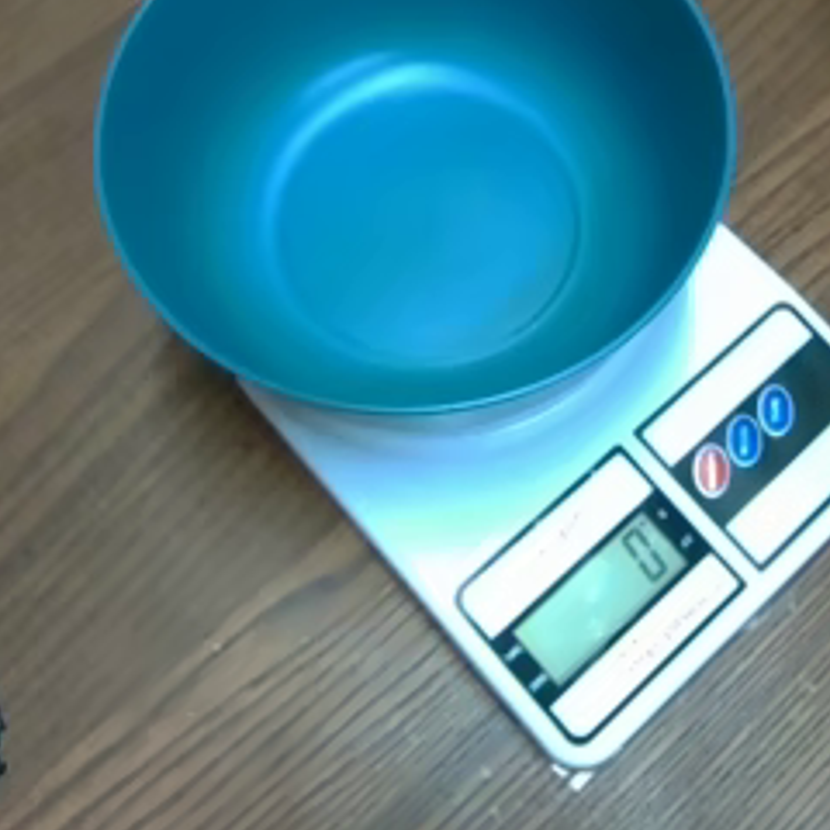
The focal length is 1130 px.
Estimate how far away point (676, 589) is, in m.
0.33
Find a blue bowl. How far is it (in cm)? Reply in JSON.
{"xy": [416, 112], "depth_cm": 36.9}
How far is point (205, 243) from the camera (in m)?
0.33
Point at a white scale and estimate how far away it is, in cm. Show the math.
Location: (593, 520)
Edge pixels: (412, 588), (773, 272)
Size in the image = sqrt((773 - 412)^2 + (588 - 272)^2) = 480 px
Actual size ≈ 15.1 cm
Depth = focal length * actual size / size in the image = 1130 * 15.1 / 480 = 35.5 cm
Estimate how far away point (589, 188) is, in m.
0.36
